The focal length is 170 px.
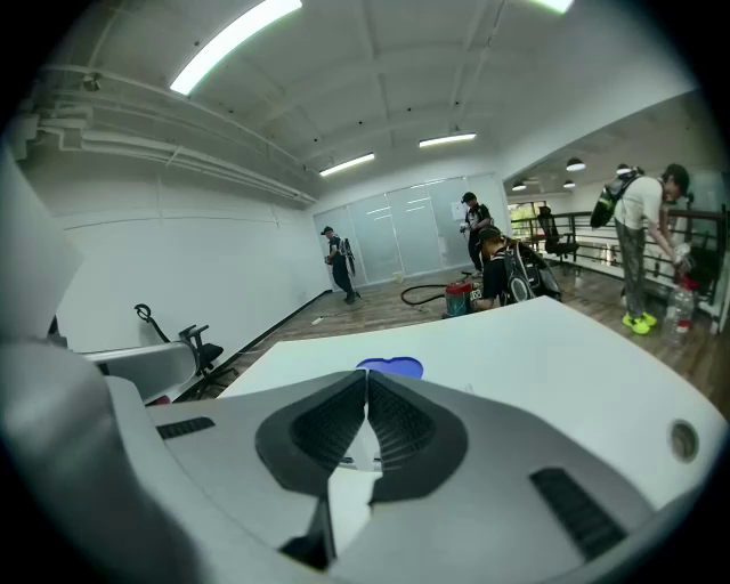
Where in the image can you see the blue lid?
(388, 368)

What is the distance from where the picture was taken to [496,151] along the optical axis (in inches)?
123.45

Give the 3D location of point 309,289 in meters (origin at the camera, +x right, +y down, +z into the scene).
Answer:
(-1.435, 0.011, 4.240)

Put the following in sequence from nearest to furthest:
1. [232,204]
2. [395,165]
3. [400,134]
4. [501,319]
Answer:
[501,319], [232,204], [400,134], [395,165]

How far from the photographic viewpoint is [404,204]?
414.5 cm

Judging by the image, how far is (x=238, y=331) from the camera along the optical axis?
230.8 cm

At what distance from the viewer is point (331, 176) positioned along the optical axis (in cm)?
429.1

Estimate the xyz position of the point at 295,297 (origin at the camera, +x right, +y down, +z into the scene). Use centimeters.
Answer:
(-158.4, 19.0, 371.6)

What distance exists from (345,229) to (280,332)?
3.192 m

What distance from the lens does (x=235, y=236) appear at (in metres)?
2.499

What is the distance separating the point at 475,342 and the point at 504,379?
11.7 centimetres

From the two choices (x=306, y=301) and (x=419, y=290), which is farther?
(x=306, y=301)

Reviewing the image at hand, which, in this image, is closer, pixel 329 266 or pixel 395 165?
pixel 395 165

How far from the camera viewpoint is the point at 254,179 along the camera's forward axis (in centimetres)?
239.2

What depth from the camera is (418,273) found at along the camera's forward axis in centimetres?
451.5

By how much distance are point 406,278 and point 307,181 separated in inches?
155.30

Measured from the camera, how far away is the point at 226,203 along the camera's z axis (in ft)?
7.648

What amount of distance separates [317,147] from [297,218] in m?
1.830
